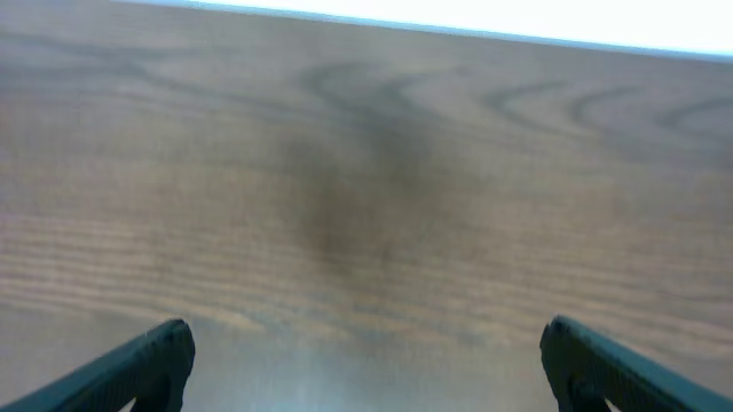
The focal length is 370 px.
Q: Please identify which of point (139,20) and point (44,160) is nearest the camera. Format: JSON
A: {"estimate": "point (44,160)"}
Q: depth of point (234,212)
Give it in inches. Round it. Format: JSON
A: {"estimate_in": 13}
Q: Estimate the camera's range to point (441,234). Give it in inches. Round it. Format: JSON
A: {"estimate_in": 14}
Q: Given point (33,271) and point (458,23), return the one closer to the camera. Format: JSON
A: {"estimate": "point (33,271)"}
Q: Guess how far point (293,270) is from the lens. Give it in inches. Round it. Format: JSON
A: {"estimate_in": 13}
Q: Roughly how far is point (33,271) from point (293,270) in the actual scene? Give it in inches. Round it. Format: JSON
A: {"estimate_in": 8}
